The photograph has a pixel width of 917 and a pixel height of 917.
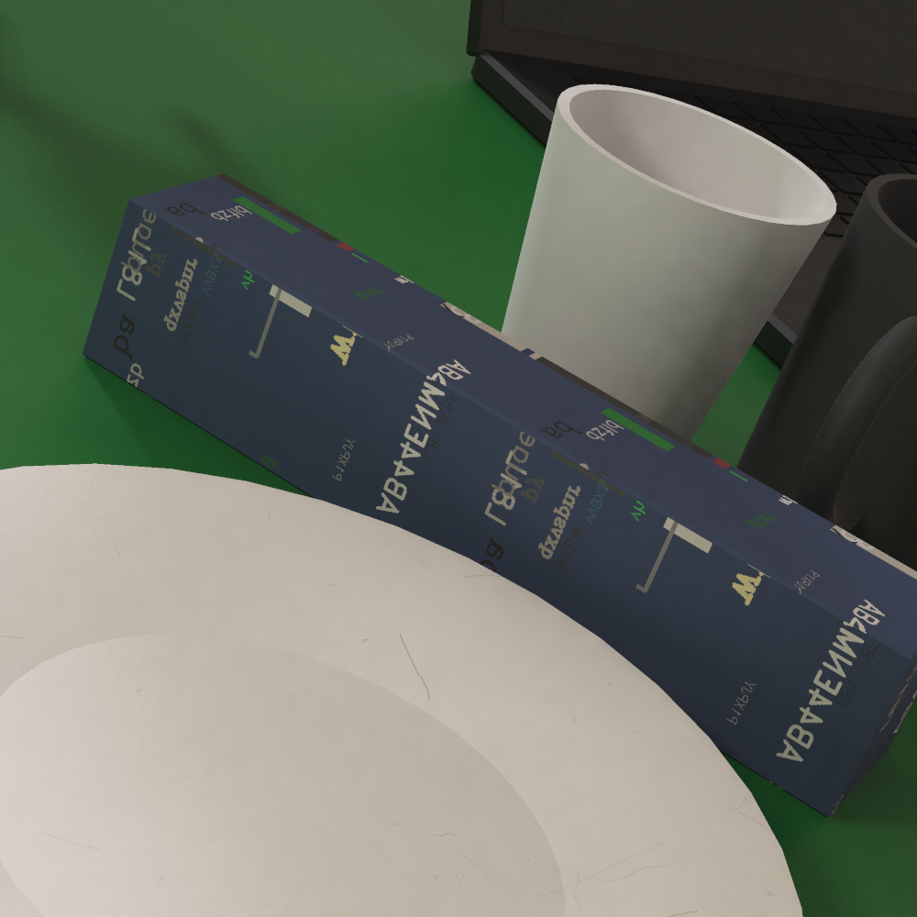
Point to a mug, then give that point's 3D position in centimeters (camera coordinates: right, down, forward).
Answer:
[822,366], at (8.9, -2.3, 56.1)

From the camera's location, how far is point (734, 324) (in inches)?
21.54

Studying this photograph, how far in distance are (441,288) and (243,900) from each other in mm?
293

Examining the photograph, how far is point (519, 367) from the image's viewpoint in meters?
0.512

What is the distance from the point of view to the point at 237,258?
51.1cm

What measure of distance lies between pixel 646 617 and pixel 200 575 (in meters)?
0.096

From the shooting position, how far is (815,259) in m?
0.744

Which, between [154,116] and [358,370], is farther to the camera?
[154,116]

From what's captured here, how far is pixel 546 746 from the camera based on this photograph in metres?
0.447

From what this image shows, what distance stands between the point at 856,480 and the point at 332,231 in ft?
0.595

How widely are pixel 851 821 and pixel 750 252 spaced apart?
5.35 inches

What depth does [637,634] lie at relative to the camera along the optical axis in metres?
0.486

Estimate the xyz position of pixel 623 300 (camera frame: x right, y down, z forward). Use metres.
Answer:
(0.039, -0.037, 0.540)

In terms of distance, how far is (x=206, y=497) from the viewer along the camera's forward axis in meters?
0.472

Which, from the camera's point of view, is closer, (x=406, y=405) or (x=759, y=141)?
(x=406, y=405)

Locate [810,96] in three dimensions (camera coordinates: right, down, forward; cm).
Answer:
(14.0, -14.4, 90.7)

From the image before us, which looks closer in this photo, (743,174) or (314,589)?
(314,589)

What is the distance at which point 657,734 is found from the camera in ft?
1.487
